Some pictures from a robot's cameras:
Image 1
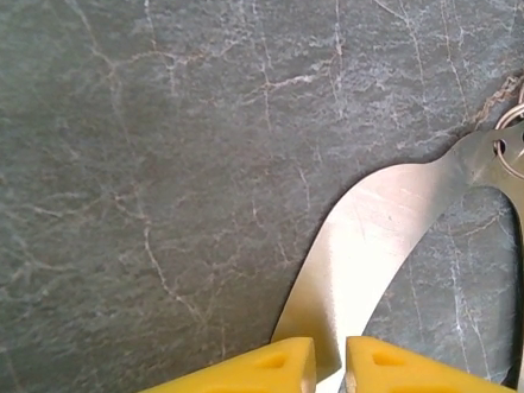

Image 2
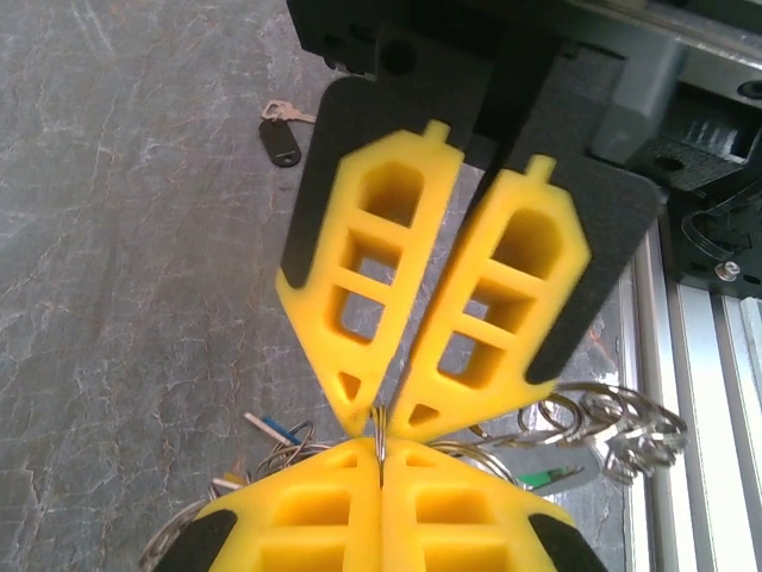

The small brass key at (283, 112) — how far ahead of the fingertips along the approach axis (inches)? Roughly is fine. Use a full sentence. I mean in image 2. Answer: The forward offset of the small brass key at (283, 112) from the gripper's fingertips along the gripper's axis is 12 in.
